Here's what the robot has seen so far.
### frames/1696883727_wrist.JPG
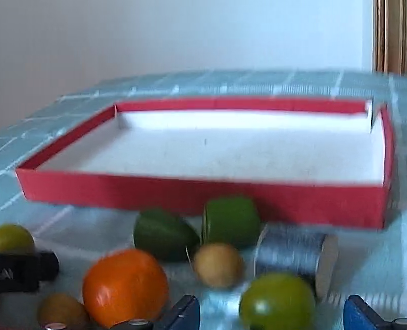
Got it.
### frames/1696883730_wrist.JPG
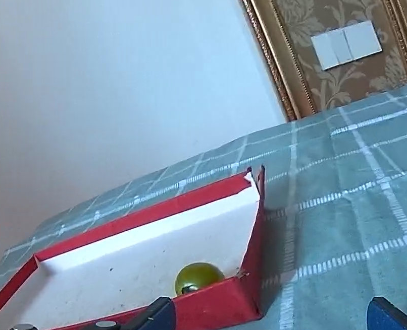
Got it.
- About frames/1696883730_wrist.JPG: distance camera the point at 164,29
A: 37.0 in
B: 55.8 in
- A
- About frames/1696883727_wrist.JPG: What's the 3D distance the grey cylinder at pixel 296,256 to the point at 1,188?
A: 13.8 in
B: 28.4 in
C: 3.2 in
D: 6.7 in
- A
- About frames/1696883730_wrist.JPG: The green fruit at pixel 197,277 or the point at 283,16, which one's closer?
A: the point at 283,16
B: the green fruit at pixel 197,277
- B
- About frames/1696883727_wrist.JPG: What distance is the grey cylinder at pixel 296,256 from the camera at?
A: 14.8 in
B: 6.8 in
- B
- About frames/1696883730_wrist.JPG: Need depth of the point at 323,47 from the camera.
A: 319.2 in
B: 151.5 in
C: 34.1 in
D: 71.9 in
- C
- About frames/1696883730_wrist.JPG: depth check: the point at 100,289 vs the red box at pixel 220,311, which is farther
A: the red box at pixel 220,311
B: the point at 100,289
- B
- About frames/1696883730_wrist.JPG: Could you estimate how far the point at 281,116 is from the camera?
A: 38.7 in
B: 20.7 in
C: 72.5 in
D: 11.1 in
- A
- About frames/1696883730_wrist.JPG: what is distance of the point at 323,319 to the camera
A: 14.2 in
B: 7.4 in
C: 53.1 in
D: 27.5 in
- B
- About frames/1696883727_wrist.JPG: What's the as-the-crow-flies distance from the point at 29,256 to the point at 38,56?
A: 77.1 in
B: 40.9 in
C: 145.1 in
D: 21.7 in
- B
